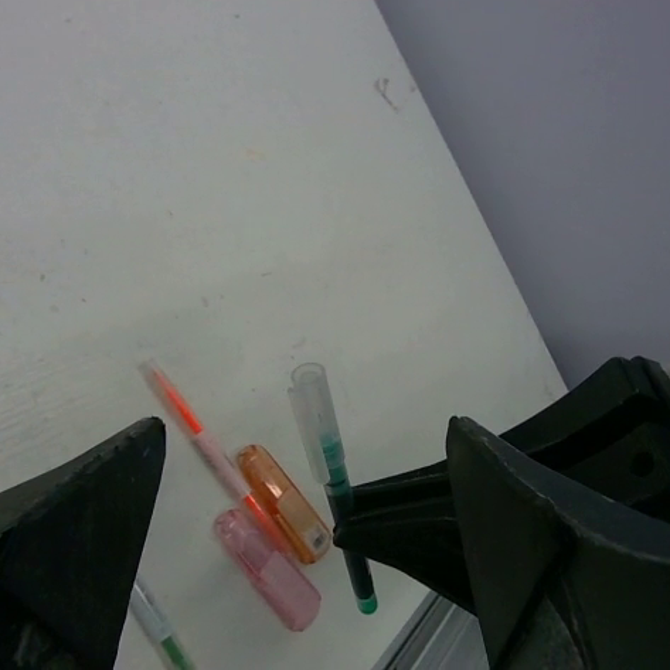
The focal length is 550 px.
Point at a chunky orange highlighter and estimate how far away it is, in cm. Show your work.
Position in the image: (308, 534)
Edges: (246, 448), (322, 556)
Span in the image = √((322 − 246)² + (556 − 448)²) = 132 px
Physical span ≈ 8.4 cm
Depth = focal length × physical span ÷ span in the image = 550 × 8.4 ÷ 132 = 35.0 cm
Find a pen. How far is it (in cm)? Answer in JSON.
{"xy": [156, 626], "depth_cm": 28.1}
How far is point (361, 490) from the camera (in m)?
0.21
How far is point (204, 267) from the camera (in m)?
0.38
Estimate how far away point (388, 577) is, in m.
0.40
